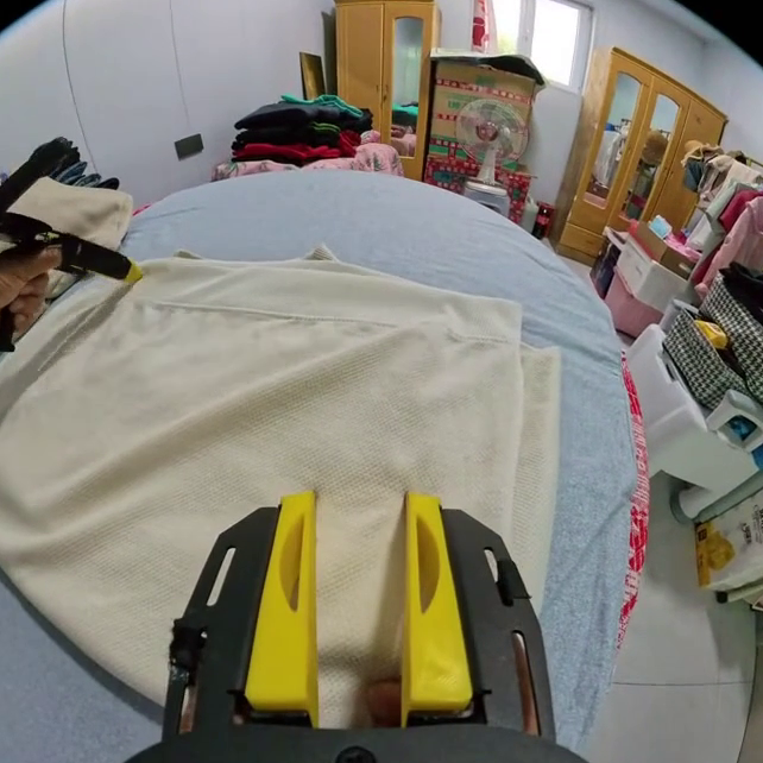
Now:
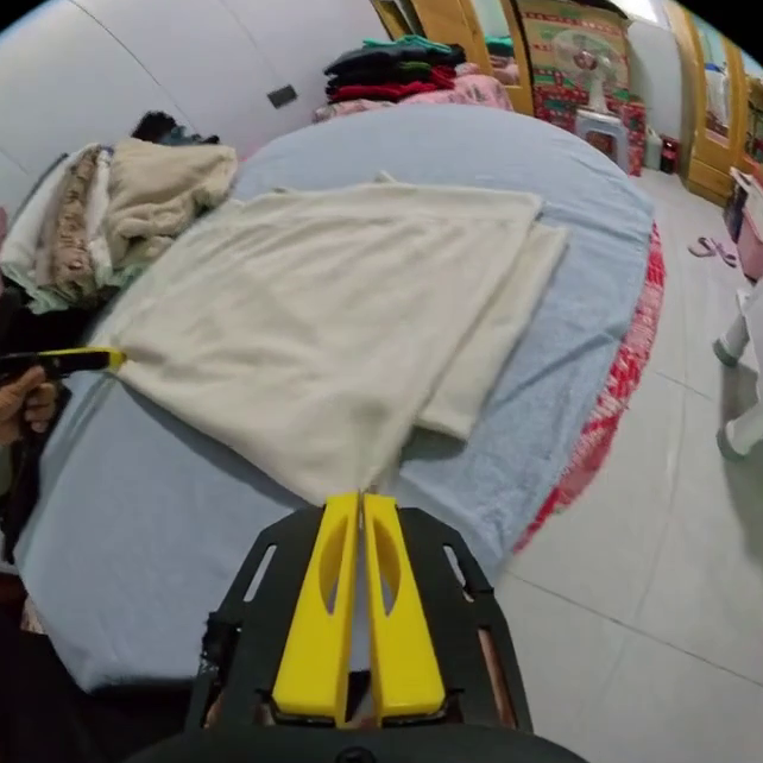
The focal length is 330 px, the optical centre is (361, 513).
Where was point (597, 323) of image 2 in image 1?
[613, 486]
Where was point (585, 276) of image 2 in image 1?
[581, 417]
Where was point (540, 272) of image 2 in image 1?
[553, 421]
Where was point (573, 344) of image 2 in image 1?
[599, 518]
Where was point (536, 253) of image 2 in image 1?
[541, 391]
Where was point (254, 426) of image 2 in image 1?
hidden
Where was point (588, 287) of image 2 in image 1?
[594, 434]
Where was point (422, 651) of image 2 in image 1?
moved
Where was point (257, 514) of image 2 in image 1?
out of view
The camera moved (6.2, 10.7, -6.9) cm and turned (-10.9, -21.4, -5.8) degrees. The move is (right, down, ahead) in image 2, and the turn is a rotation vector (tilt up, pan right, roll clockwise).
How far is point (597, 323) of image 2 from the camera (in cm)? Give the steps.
Same point in image 1: (613, 486)
Lens distortion: too large to triangulate
Estimated depth ≈ 17.7 cm
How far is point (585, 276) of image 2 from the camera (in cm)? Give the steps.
Same point in image 1: (581, 417)
Lens distortion: too large to triangulate
Estimated depth ≈ 18.7 cm
